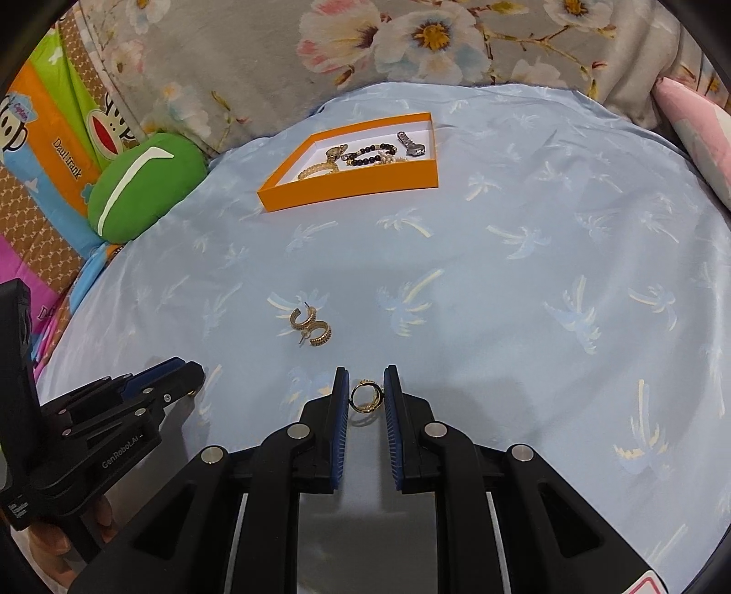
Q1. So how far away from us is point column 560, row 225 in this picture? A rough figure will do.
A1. 183 mm

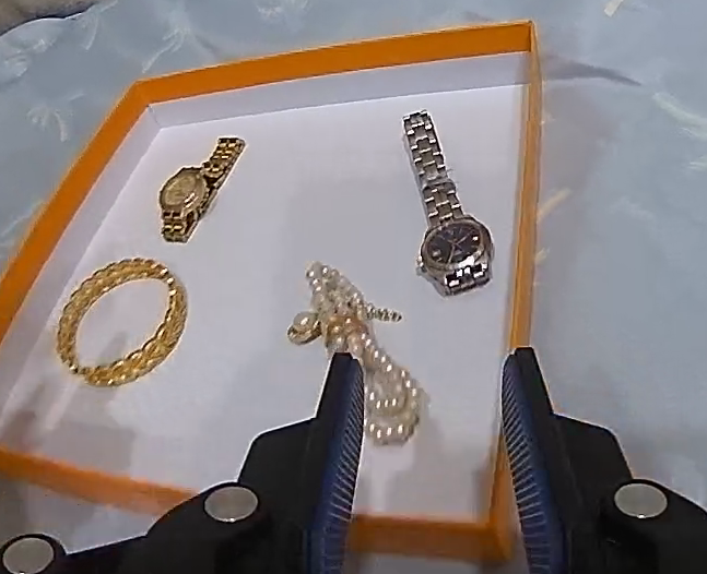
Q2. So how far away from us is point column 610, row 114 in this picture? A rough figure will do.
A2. 246 mm

